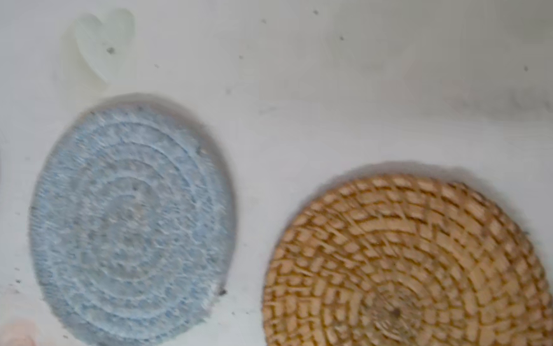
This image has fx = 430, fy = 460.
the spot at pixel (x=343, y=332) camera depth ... 7.0 inches
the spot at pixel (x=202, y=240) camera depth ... 7.4 inches
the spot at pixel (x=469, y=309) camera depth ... 6.7 inches
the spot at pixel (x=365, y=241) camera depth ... 6.9 inches
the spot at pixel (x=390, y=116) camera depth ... 7.0 inches
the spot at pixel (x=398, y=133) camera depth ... 7.0 inches
